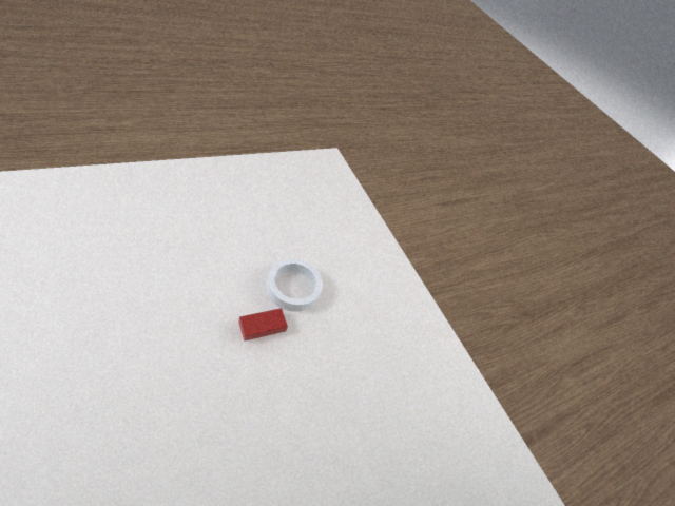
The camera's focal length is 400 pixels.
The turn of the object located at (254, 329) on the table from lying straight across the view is 22 deg.
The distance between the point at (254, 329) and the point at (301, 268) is 0.16m.
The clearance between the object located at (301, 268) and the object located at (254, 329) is 0.01m.
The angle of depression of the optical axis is 48 deg.
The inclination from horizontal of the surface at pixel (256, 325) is 0 deg.
